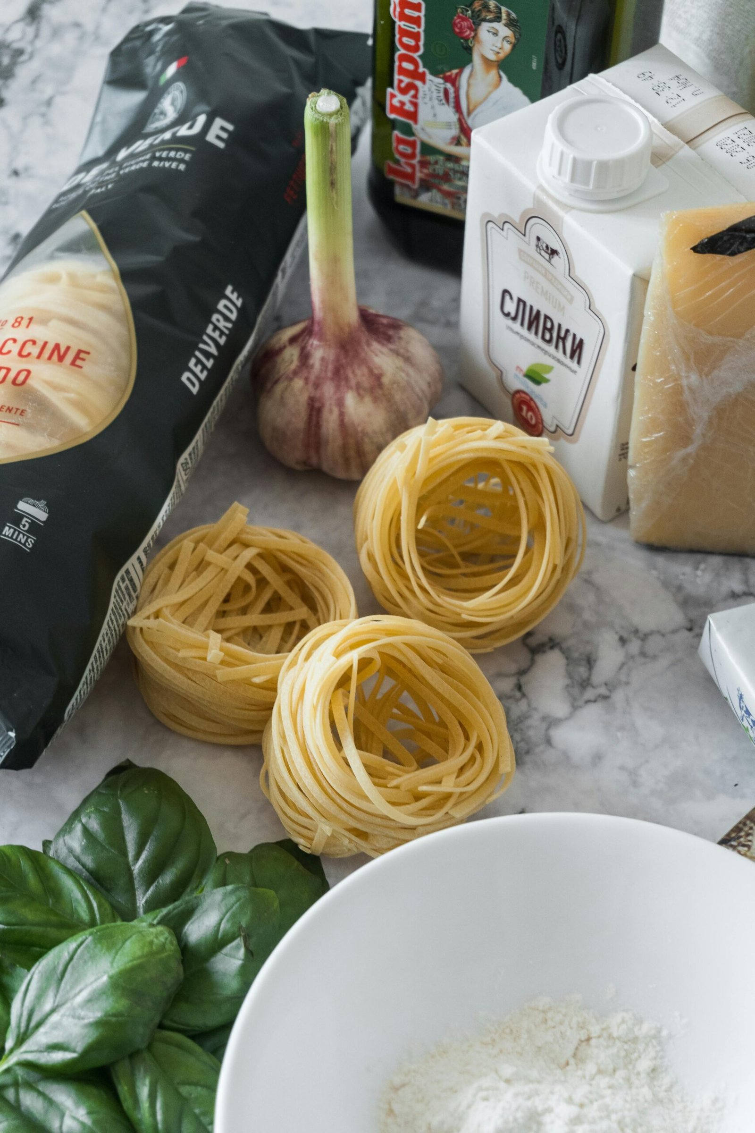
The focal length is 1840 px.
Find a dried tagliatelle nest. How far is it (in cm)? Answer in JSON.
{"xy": [381, 737], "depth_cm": 48.4}
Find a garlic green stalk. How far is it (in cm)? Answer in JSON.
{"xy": [341, 339], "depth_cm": 53.9}
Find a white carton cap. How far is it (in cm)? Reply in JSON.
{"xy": [595, 148], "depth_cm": 48.8}
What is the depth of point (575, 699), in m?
0.514
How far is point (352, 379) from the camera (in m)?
0.538
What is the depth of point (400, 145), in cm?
57.5
